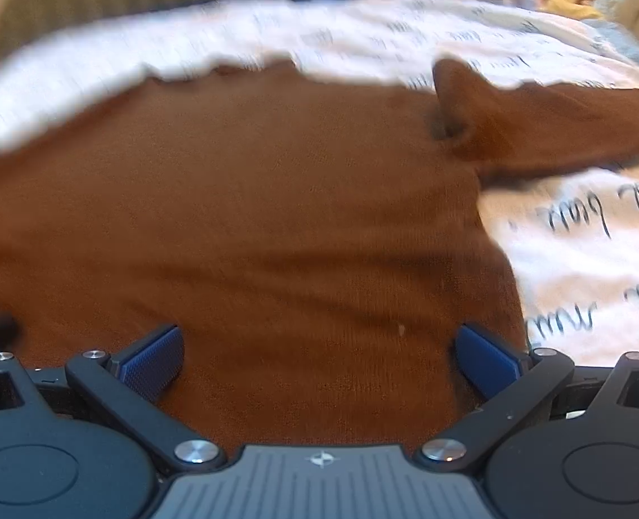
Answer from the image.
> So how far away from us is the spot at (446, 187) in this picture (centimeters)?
The spot at (446, 187) sits about 18.1 cm away.
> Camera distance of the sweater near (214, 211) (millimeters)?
Close to 188 mm.
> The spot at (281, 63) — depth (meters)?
It's 0.342 m away.
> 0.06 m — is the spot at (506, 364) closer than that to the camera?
no
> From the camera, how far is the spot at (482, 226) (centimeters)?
The spot at (482, 226) sits about 16.5 cm away.
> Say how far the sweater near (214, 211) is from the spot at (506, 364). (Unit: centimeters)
Close to 14.2 cm.
